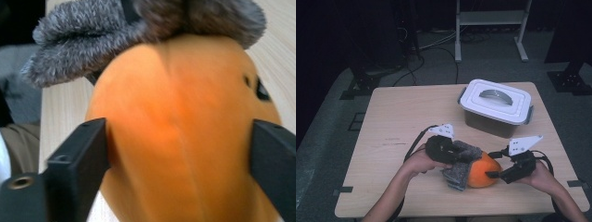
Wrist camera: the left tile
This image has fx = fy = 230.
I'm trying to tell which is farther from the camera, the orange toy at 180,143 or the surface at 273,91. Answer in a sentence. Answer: Of the orange toy at 180,143 and the surface at 273,91, the more distant from the viewpoint is the surface at 273,91.
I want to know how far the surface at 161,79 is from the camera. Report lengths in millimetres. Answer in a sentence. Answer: The range from the camera to the surface at 161,79 is 87 millimetres.
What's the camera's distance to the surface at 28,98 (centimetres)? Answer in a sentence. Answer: The surface at 28,98 is at a depth of 130 centimetres.
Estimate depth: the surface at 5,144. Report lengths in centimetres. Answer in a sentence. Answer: The surface at 5,144 lies at roughly 34 centimetres from the camera.
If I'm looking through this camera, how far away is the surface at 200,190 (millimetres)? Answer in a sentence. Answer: The z-distance from the camera to the surface at 200,190 is 82 millimetres.
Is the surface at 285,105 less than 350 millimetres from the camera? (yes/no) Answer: yes
